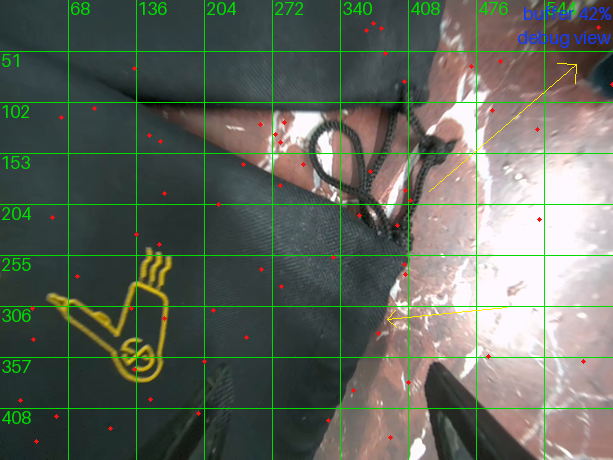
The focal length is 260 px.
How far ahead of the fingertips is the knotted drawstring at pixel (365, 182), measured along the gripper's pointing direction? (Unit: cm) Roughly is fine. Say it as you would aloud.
Five centimetres
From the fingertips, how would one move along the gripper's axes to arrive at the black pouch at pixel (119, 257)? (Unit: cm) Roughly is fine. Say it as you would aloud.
Ten centimetres left, two centimetres up and four centimetres forward
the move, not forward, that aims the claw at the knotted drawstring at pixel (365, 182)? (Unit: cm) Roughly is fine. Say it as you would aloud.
Two centimetres right and five centimetres up
